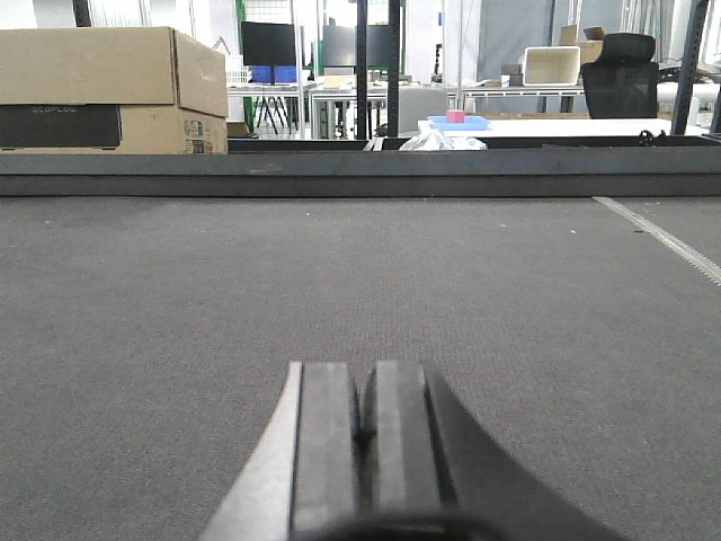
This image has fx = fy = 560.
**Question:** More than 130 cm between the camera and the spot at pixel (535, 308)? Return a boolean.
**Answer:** false

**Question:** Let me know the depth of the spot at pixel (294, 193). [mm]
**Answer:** 1018 mm from the camera.

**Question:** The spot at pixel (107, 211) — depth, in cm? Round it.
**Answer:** 96 cm from the camera.

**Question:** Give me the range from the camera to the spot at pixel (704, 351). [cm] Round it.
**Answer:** About 47 cm from the camera.

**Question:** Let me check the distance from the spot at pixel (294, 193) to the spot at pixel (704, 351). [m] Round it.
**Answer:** Roughly 0.71 m.

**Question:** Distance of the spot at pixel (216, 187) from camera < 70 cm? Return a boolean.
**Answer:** false

